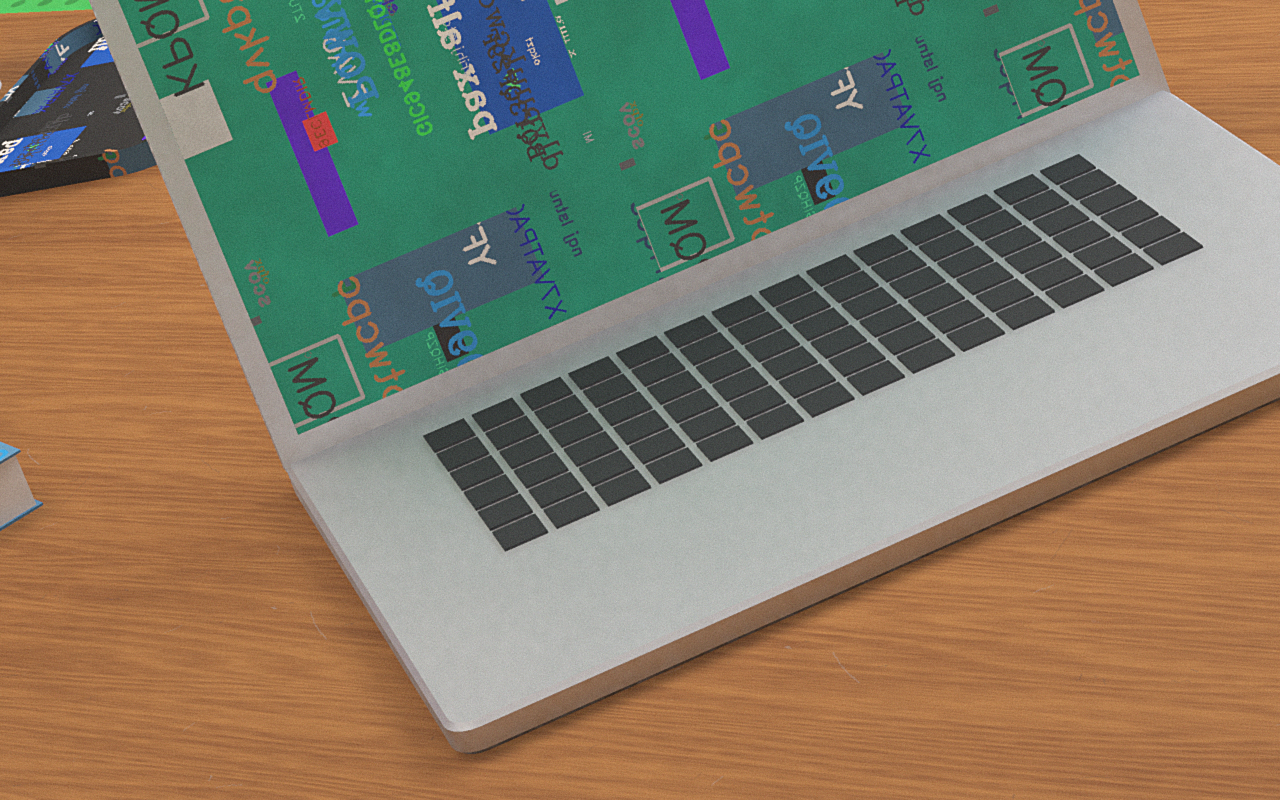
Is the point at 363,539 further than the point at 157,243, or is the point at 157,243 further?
the point at 157,243

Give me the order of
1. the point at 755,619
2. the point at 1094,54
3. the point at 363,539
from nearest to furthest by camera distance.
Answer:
the point at 755,619 < the point at 363,539 < the point at 1094,54

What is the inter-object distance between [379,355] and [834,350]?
17.3 cm

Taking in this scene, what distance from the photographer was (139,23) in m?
1.499

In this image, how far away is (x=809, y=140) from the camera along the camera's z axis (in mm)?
1557

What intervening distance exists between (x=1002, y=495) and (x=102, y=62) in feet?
2.611

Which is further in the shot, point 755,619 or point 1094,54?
point 1094,54

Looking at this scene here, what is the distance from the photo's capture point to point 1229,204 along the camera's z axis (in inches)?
58.23

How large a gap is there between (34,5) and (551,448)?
3.336 meters

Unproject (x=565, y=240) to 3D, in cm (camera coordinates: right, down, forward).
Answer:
(-2.7, -5.8, 154.2)

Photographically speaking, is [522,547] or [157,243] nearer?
[522,547]

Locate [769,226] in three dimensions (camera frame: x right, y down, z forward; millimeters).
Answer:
(48, -64, 1558)

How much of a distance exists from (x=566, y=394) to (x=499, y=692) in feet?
0.661

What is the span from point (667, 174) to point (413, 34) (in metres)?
0.107

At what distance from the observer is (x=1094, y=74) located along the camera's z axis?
157.7cm

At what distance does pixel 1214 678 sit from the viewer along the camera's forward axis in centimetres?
123.0

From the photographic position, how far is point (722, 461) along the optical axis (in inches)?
56.11

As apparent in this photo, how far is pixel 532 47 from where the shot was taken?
1530 millimetres

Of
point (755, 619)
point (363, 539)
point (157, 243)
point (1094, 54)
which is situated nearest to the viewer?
point (755, 619)

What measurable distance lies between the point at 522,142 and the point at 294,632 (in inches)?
8.28

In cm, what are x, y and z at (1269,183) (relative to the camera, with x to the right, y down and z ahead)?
(22.1, -7.6, 148.4)

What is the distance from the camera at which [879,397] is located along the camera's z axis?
4.695 ft

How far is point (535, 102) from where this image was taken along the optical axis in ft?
5.029
